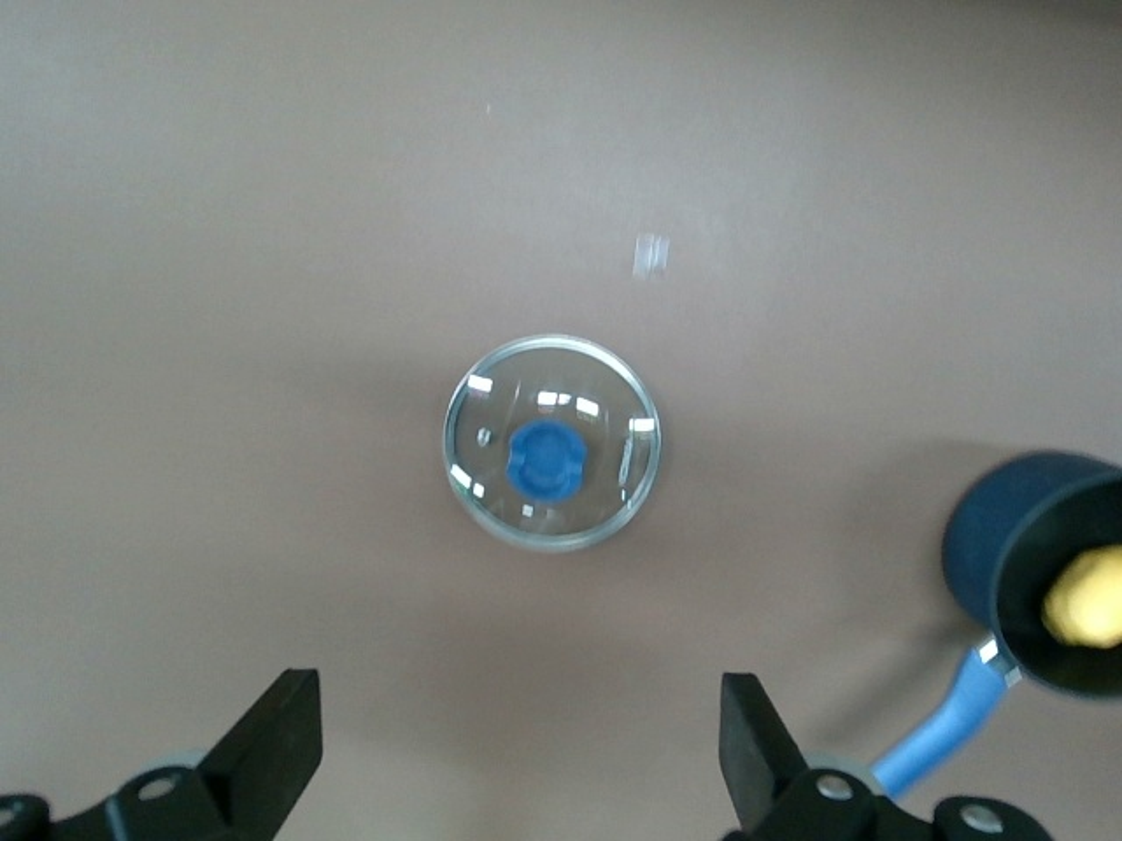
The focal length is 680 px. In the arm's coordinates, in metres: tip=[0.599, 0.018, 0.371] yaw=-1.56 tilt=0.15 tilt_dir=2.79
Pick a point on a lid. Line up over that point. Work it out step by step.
Lid: pixel (553, 444)
Where the gripper would land: (579, 396)
Error right in the picture ≈ -0.017 m
Error up in the picture ≈ -0.024 m
Picture right, in the arm's axes = (cos(yaw), sin(yaw)) = (cos(-1.56), sin(-1.56)) = (0.011, -1.000)
Picture up, in the arm's axes = (-sin(yaw), cos(yaw)) = (1.000, 0.011)
Move = error right × picture right + error up × picture up = -0.017 × (0.011, -1.000) + (-0.024) × (1.000, 0.011) = (-0.024, 0.017) m
Goal = tip + move = (0.599, 0.018) + (-0.024, 0.017) = (0.575, 0.035) m
Length of the move = √((-0.024)² + 0.017²) = 0.029 m
Lined up to begin with (within 0.02 m)? 0.029 ≥ 0.02, so no
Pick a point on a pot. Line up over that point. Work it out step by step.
Pot: pixel (998, 549)
Where the gripper would land: (579, 396)
Error right in the picture ≈ 0.290 m
Error up in the picture ≈ -0.095 m
Picture right, in the arm's axes = (cos(yaw), sin(yaw)) = (cos(-1.56), sin(-1.56)) = (0.011, -1.000)
Picture up, in the arm's axes = (-sin(yaw), cos(yaw)) = (1.000, 0.011)
Move = error right × picture right + error up × picture up = 0.290 × (0.011, -1.000) + (-0.095) × (1.000, 0.011) = (-0.092, -0.291) m
Goal = tip + move = (0.599, 0.018) + (-0.092, -0.291) = (0.507, -0.273) m
Length of the move = √((-0.092)² + (-0.291)²) = 0.305 m
Lined up to begin with (within 0.02 m)? 0.305 ≥ 0.02, so no
